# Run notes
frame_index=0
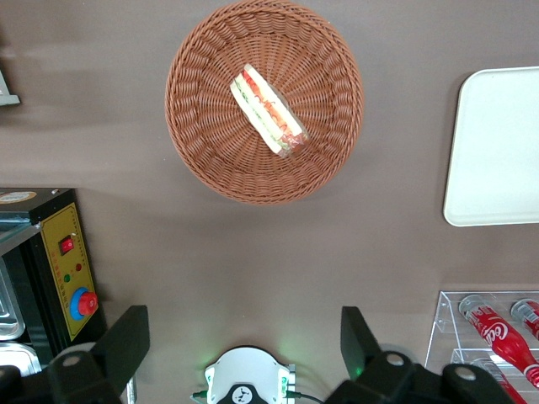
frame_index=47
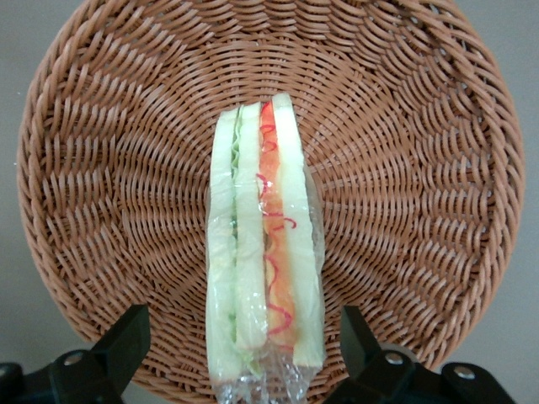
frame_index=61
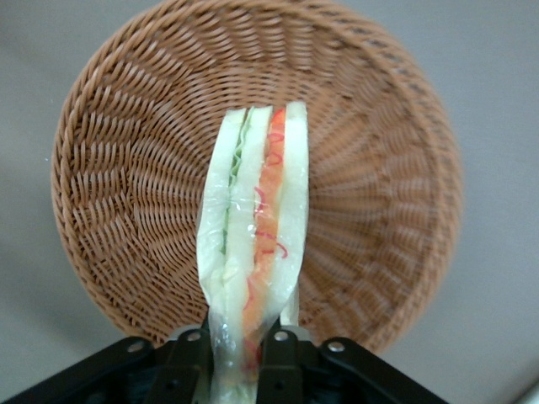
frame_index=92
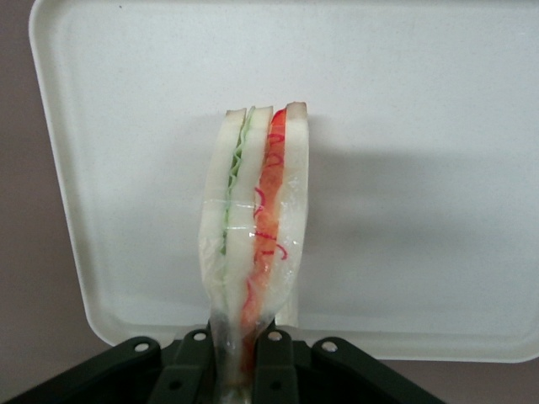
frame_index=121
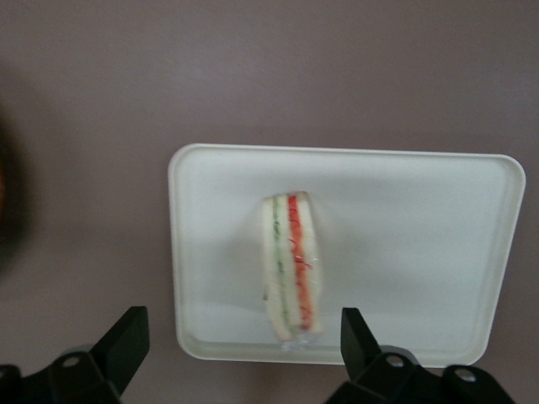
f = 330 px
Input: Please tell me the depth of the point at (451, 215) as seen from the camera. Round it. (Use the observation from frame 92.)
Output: 0.23 m
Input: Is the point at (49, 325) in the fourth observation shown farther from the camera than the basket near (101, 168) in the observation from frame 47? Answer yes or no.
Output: Yes
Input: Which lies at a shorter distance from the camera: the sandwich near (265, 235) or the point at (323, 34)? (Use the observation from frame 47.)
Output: The sandwich near (265, 235)
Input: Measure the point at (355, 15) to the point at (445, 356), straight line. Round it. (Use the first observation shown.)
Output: 0.71 m
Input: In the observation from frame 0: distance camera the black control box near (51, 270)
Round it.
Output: 0.52 m
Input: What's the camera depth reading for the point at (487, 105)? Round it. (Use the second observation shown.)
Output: 0.16 m
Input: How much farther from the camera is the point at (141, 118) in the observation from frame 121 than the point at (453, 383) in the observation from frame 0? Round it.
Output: 0.25 m
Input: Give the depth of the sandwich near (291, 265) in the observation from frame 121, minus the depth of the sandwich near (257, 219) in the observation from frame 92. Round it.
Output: 0.17 m
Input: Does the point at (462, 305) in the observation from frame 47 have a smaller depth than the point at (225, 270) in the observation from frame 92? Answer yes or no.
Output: No
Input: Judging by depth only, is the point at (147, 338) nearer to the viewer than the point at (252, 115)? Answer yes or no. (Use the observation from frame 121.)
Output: Yes
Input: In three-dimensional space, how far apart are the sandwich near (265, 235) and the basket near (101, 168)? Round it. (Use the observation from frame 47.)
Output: 0.15 m
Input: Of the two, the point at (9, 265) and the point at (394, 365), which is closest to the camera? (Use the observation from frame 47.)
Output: The point at (394, 365)
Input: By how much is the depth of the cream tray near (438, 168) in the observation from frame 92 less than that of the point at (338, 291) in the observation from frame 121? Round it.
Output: 0.16 m
